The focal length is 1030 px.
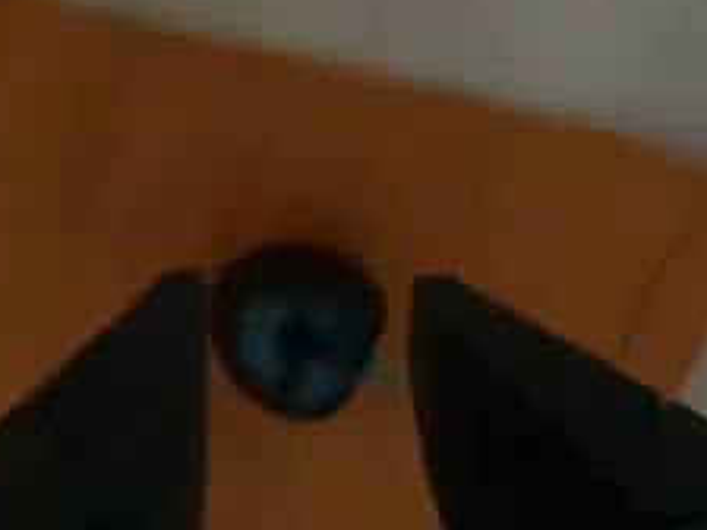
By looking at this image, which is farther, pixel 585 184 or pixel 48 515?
pixel 585 184

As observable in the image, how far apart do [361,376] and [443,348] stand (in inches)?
2.41

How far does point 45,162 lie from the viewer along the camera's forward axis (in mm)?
145

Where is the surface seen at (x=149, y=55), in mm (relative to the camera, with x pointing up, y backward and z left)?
(30, -144, 30)

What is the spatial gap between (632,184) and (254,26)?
65 mm

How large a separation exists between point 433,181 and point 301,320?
0.101ft

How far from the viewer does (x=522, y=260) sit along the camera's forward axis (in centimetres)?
16.7

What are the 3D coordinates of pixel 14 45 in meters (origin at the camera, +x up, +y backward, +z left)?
(0.031, -0.139, 0.048)

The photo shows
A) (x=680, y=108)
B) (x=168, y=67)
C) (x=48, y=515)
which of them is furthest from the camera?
(x=680, y=108)

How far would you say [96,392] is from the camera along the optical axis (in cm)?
7.6

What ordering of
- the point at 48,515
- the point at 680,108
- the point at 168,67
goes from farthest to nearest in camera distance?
the point at 680,108 > the point at 168,67 > the point at 48,515

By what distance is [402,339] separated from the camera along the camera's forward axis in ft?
0.544

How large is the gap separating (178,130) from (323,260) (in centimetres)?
2.9

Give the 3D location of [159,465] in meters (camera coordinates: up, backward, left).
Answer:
(-0.014, -0.072, 0.014)

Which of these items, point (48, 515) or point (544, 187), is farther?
point (544, 187)

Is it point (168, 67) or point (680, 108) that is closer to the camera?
point (168, 67)

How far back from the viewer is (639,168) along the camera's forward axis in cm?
16.6

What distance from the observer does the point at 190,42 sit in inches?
5.70

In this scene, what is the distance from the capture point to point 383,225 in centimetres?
16.0

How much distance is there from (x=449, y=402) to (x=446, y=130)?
7.1 cm

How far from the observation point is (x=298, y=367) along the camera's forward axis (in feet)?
0.489

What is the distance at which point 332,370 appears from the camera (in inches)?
5.93
